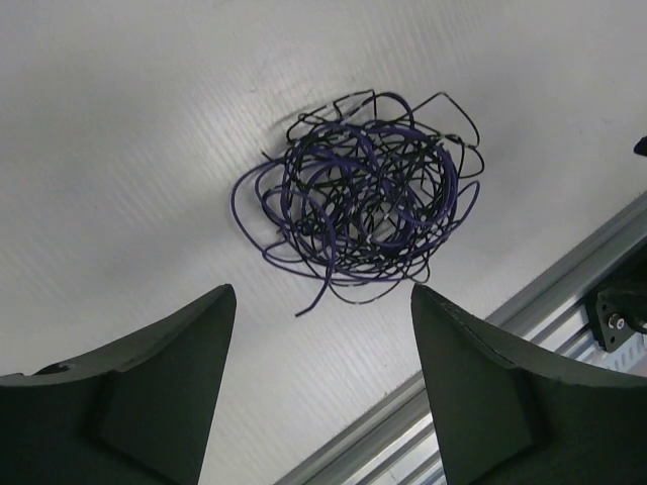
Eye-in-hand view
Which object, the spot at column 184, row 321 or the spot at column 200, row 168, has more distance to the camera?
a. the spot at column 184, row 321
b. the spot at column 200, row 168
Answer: b. the spot at column 200, row 168
